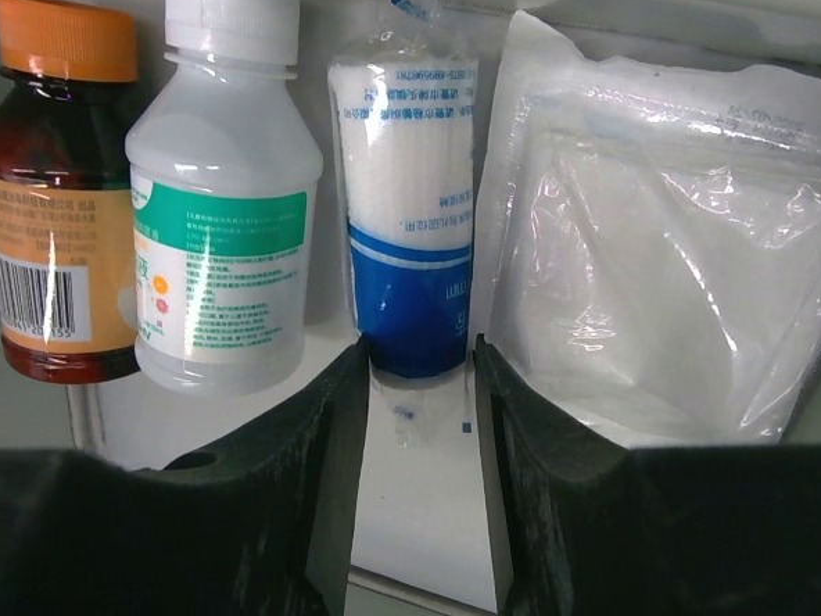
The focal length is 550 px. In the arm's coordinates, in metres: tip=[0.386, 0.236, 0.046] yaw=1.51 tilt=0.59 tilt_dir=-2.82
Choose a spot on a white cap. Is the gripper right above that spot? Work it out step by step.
White cap: at (240, 18)
Going straight down, the gripper lands at: (421, 358)
Error right in the picture ≈ -0.036 m
Error up in the picture ≈ 0.085 m
Picture right, in the arm's axes = (cos(yaw), sin(yaw)) = (cos(1.51), sin(1.51)) = (0.061, 0.998)
Picture up, in the arm's axes = (-sin(yaw), cos(yaw)) = (-0.998, 0.061)
Move = error right × picture right + error up × picture up = -0.036 × (0.061, 0.998) + 0.085 × (-0.998, 0.061) = (-0.087, -0.031) m
Goal = tip + move = (0.386, 0.236) + (-0.087, -0.031) = (0.299, 0.205) m
Length of the move = √((-0.087)² + (-0.031)²) = 0.092 m
Lined up (within 0.02 m)? 0.092 ≥ 0.02, so no
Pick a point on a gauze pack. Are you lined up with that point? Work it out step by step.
Gauze pack: at (678, 219)
Going straight down, the gripper lands at: (421, 358)
Error right in the picture ≈ 0.062 m
Error up in the picture ≈ 0.040 m
Picture right, in the arm's axes = (cos(yaw), sin(yaw)) = (cos(1.51), sin(1.51)) = (0.061, 0.998)
Picture up, in the arm's axes = (-sin(yaw), cos(yaw)) = (-0.998, 0.061)
Move = error right × picture right + error up × picture up = 0.062 × (0.061, 0.998) + 0.040 × (-0.998, 0.061) = (-0.036, 0.064) m
Goal = tip + move = (0.386, 0.236) + (-0.036, 0.064) = (0.350, 0.300) m
Length of the move = √((-0.036)² + 0.064²) = 0.073 m
Lined up (within 0.02 m)? 0.073 ≥ 0.02, so no
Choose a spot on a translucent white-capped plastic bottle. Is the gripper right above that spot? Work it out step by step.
Translucent white-capped plastic bottle: at (222, 151)
Going straight down, the gripper lands at: (421, 358)
Error right in the picture ≈ -0.039 m
Error up in the picture ≈ 0.057 m
Picture right, in the arm's axes = (cos(yaw), sin(yaw)) = (cos(1.51), sin(1.51)) = (0.061, 0.998)
Picture up, in the arm's axes = (-sin(yaw), cos(yaw)) = (-0.998, 0.061)
Move = error right × picture right + error up × picture up = -0.039 × (0.061, 0.998) + 0.057 × (-0.998, 0.061) = (-0.059, -0.035) m
Goal = tip + move = (0.386, 0.236) + (-0.059, -0.035) = (0.327, 0.201) m
Length of the move = √((-0.059)² + (-0.035)²) = 0.069 m
Lined up (within 0.02 m)? 0.069 ≥ 0.02, so no
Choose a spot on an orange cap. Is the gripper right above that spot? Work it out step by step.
Orange cap: at (49, 36)
Going straight down, the gripper lands at: (421, 358)
Error right in the picture ≈ -0.083 m
Error up in the picture ≈ 0.082 m
Picture right, in the arm's axes = (cos(yaw), sin(yaw)) = (cos(1.51), sin(1.51)) = (0.061, 0.998)
Picture up, in the arm's axes = (-sin(yaw), cos(yaw)) = (-0.998, 0.061)
Move = error right × picture right + error up × picture up = -0.083 × (0.061, 0.998) + 0.082 × (-0.998, 0.061) = (-0.087, -0.078) m
Goal = tip + move = (0.386, 0.236) + (-0.087, -0.078) = (0.299, 0.158) m
Length of the move = √((-0.087)² + (-0.078)²) = 0.117 m
Lined up (within 0.02 m)? 0.117 ≥ 0.02, so no
